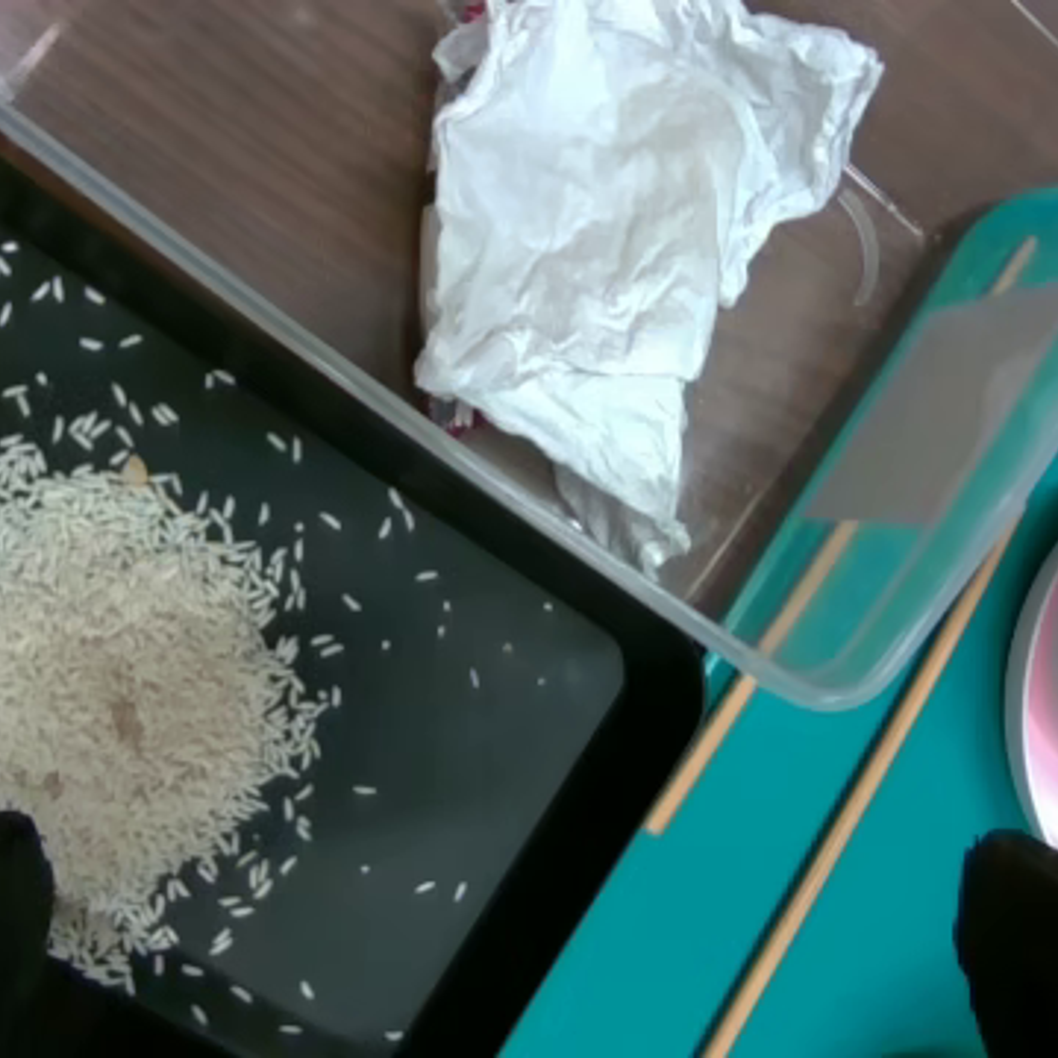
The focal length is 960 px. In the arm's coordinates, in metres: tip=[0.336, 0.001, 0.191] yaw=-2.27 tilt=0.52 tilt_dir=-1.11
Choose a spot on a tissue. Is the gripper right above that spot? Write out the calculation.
Tissue: at (645, 127)
Spot straight below the gripper: (367, 653)
Offset right in the image ≈ 0.069 m
Offset up in the image ≈ 0.144 m
Image right, in the arm's axes = (cos(yaw), sin(yaw)) = (cos(-2.27), sin(-2.27)) = (-0.644, -0.765)
Image up, in the arm's axes = (-sin(yaw), cos(yaw)) = (0.765, -0.644)
Move = offset right · image right + offset up · image up = 0.069 · (-0.644, -0.765) + 0.144 · (0.765, -0.644) = (0.066, -0.146) m
Target = tip + move = (0.336, 0.001) + (0.066, -0.146) = (0.402, -0.145) m
Distance to move = √(0.066² + (-0.146)²) = 0.160 m
Lined up (within 0.02 m)? 0.160 ≥ 0.02, so no
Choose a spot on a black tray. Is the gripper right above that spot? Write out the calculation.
Black tray: at (515, 765)
Spot straight below the gripper: (367, 653)
Offset right in the image ≈ 0.045 m
Offset up in the image ≈ -0.035 m
Image right, in the arm's axes = (cos(yaw), sin(yaw)) = (cos(-2.27), sin(-2.27)) = (-0.644, -0.765)
Image up, in the arm's axes = (-sin(yaw), cos(yaw)) = (0.765, -0.644)
Move = offset right · image right + offset up · image up = 0.045 · (-0.644, -0.765) + (-0.035) · (0.765, -0.644) = (-0.056, -0.012) m
Target = tip + move = (0.336, 0.001) + (-0.056, -0.012) = (0.280, -0.011) m
Distance to move = √((-0.056)² + (-0.012)²) = 0.057 m
Lined up (within 0.02 m)? 0.057 ≥ 0.02, so no
